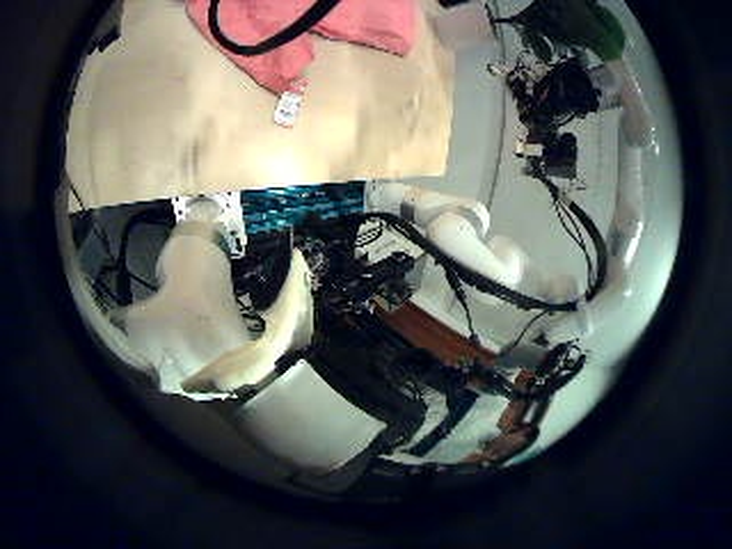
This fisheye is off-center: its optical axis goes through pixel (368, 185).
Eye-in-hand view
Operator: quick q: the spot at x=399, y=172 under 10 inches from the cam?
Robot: No
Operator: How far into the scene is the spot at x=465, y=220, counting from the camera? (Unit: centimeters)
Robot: That's 27.9 centimeters.
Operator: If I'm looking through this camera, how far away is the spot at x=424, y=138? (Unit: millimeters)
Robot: It's 572 millimeters away.
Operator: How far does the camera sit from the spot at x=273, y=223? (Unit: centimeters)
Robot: The depth is 35.3 centimeters.
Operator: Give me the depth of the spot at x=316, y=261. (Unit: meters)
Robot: Looks like 0.458 meters.
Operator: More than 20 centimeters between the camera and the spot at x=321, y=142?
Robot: Yes
